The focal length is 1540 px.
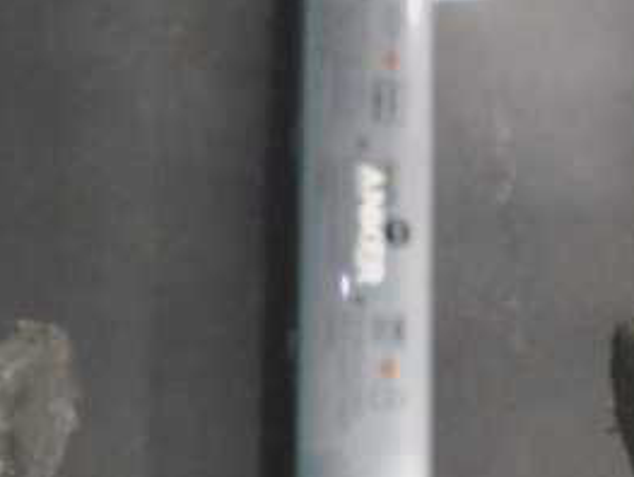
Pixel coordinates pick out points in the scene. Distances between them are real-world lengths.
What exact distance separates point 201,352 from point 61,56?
0.057m

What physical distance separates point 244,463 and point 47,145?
2.54 inches

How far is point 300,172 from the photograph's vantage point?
26.6 centimetres

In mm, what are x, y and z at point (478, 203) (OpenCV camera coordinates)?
(29, -6, 272)

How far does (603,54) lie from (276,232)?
68 millimetres

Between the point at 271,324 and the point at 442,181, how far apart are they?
40 millimetres

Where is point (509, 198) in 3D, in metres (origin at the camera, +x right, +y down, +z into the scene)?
(0.034, -0.007, 0.272)

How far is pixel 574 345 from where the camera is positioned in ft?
0.888

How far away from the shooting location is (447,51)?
0.274 m

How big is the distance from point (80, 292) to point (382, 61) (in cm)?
6.5

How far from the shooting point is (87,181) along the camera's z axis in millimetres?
267

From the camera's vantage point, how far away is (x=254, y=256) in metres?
0.267

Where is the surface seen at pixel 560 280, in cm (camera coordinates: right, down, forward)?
(4.3, 0.7, 27.2)

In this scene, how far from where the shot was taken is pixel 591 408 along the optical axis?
27.0 cm

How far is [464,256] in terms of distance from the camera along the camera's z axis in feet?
0.889

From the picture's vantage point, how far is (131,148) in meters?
0.268

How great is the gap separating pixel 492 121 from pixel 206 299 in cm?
6.0

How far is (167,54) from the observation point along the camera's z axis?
0.270 meters
